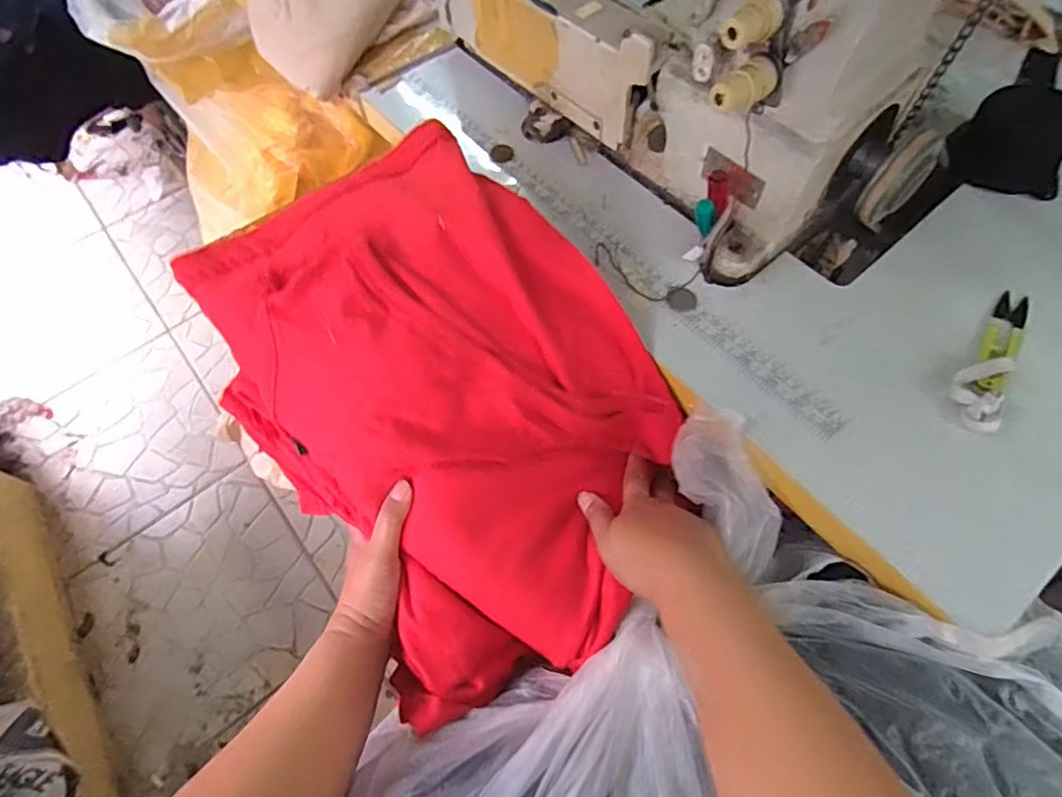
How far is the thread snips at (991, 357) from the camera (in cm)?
42.0
